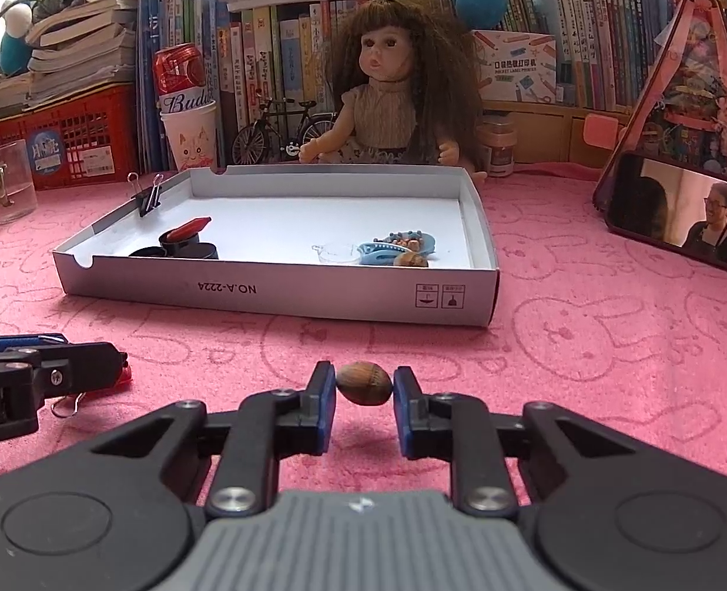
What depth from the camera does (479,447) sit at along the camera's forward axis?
7.5cm

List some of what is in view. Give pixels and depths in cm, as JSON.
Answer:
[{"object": "brown walnut", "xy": [363, 383], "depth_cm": 14.1}, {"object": "phone", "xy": [691, 225], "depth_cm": 30.7}]

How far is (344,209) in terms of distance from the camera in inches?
15.93

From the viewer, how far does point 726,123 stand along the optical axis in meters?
0.286

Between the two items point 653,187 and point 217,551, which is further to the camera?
point 653,187

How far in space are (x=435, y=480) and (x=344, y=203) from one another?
31.0 cm

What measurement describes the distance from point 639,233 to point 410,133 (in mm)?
271

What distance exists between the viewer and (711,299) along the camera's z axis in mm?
250

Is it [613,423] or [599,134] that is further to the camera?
[599,134]

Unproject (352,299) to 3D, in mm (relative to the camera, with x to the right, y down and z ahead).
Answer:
(-6, 2, 239)

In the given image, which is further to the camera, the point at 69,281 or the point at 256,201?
the point at 256,201

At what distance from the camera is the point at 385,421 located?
0.602 feet

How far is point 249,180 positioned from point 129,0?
1.270ft

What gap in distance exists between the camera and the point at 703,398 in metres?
0.172

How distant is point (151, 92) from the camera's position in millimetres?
539

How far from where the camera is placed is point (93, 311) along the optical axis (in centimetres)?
25.7

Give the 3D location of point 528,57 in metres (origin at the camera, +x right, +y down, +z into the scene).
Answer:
(0.219, -0.310, 0.487)

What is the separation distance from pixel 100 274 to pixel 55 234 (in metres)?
0.211
